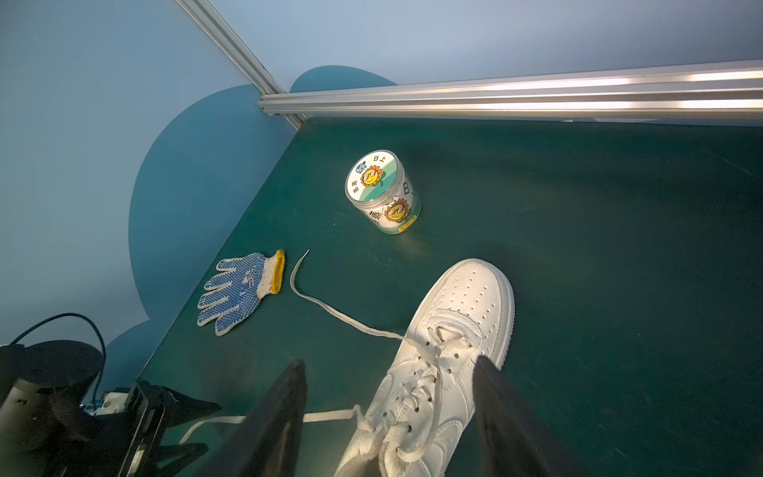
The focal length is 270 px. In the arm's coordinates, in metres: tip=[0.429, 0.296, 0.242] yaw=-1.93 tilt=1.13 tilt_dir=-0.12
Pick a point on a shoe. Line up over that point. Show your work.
Shoe: pixel (446, 372)
Spot straight below the gripper: (485, 397)
Gap right in the image ≈ -0.015 m
Gap up in the image ≈ 0.015 m
Image right, in the arm's axes = (cos(yaw), sin(yaw)) = (cos(-1.93), sin(-1.93)) = (-0.352, -0.936)
Image up, in the arm's axes = (-sin(yaw), cos(yaw)) = (0.936, -0.352)
Move = gap right × image right + gap up × image up = -0.015 × (-0.352, -0.936) + 0.015 × (0.936, -0.352) = (0.019, 0.009) m
Target = tip + move = (0.429, 0.296) + (0.019, 0.009) = (0.448, 0.305) m
Distance to move = √(0.019² + 0.009²) = 0.021 m
Lined up before moving (within 0.02 m)? 0.021 ≥ 0.02, so no
